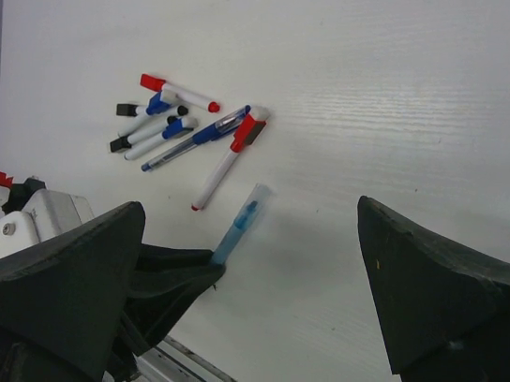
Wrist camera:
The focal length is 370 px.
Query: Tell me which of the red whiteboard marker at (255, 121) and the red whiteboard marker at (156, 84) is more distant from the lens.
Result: the red whiteboard marker at (156, 84)
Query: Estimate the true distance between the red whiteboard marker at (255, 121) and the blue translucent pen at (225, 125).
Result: 35 mm
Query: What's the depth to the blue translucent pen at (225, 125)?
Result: 299 mm
